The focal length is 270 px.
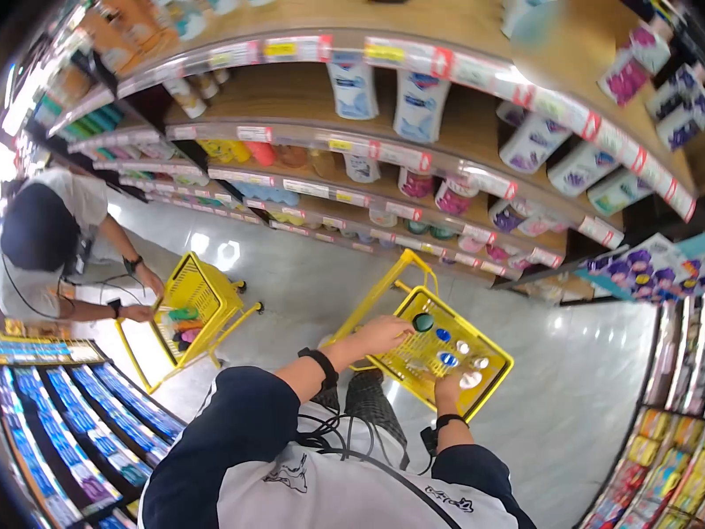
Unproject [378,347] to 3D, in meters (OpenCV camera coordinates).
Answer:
(0.047, 0.155, 0.486)

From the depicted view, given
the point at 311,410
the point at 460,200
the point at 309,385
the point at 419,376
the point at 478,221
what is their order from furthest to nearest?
the point at 419,376
the point at 478,221
the point at 460,200
the point at 311,410
the point at 309,385

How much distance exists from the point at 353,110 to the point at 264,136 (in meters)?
0.201

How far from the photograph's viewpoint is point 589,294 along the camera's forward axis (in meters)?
0.835

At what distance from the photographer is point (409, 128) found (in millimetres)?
401

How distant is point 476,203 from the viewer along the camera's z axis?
0.654m

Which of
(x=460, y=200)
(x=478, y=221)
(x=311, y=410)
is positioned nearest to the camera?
(x=311, y=410)

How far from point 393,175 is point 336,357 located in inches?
19.02

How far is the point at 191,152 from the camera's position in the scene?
697 mm

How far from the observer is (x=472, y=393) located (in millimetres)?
802

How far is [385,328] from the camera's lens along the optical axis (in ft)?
1.689

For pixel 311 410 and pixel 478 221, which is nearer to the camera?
pixel 311 410

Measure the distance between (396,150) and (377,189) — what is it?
0.244m

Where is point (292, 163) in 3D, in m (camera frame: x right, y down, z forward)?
(-0.167, -0.276, 0.693)

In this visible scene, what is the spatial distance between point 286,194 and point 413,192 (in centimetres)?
48.1

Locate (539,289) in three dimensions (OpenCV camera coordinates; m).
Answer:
(0.903, 0.111, 1.082)

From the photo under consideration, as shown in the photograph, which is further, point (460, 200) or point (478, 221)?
point (478, 221)

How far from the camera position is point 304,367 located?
393mm

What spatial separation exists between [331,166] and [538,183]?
0.491m

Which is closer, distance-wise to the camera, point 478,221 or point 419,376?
point 478,221

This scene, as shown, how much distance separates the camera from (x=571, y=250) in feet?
2.043

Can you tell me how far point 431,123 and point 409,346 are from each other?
0.843m

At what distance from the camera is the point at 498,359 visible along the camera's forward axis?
800mm
